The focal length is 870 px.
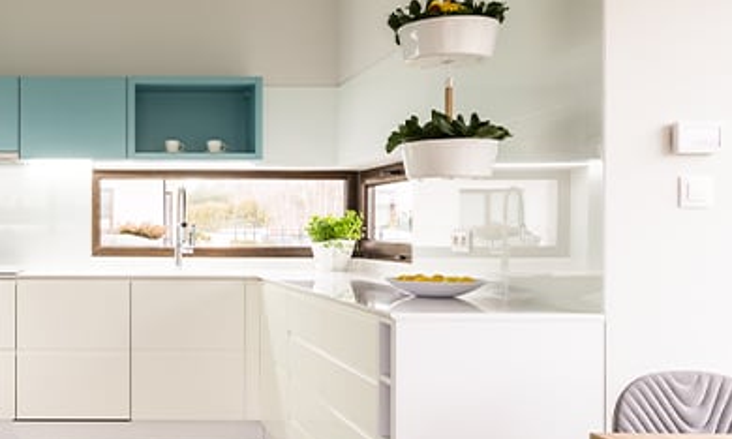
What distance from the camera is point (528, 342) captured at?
2566mm

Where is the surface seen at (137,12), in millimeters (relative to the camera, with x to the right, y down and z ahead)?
(-1311, -1193, 4895)

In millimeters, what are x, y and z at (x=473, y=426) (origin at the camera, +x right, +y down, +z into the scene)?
(285, 581, 2537)

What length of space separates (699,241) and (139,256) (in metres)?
3.23

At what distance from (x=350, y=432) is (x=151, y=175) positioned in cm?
259

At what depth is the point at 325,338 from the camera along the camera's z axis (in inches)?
127

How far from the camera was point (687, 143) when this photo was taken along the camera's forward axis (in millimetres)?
2606

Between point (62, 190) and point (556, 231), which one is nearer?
point (556, 231)

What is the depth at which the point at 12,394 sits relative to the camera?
422 centimetres

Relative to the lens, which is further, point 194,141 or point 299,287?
point 194,141

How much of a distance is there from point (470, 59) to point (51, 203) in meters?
3.04

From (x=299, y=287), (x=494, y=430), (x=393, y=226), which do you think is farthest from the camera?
(x=393, y=226)

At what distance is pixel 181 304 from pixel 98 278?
0.45 metres

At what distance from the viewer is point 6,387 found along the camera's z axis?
4.21 m

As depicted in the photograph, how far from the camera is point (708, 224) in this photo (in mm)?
2647

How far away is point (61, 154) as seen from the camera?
458 centimetres

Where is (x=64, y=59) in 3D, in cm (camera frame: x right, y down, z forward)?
(-172, -93, 480)

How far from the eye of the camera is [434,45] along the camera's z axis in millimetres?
2605

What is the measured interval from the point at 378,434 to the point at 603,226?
0.87 meters

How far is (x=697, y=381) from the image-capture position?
2250 mm

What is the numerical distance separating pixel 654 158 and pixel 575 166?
218 mm

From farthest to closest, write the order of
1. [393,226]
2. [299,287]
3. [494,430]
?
[393,226] → [299,287] → [494,430]
